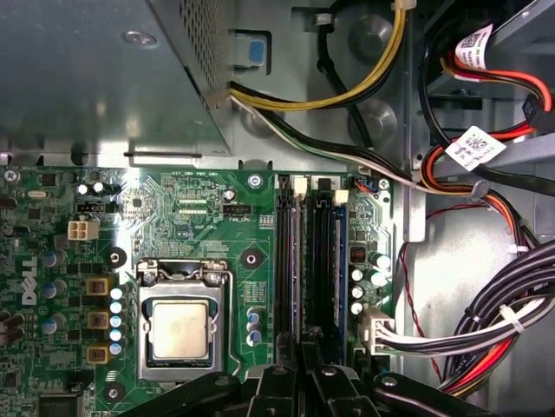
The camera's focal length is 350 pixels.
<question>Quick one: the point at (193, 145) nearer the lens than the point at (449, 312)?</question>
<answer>Yes.</answer>
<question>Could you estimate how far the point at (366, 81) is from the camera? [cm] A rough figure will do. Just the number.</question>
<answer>15</answer>
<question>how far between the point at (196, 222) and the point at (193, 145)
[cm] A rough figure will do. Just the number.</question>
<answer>4</answer>
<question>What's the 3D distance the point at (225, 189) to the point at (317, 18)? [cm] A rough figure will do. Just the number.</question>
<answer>11</answer>
